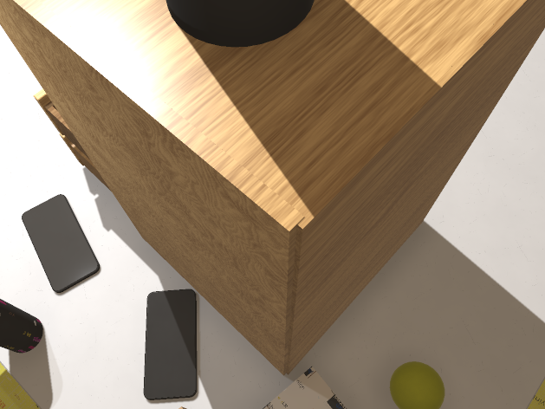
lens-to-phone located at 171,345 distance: 27 inches
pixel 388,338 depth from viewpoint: 27 inches
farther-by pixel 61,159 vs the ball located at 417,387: 9 inches
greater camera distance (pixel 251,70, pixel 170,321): pixel 170,321
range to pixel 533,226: 30 inches
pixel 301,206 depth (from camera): 9 inches
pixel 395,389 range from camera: 24 inches
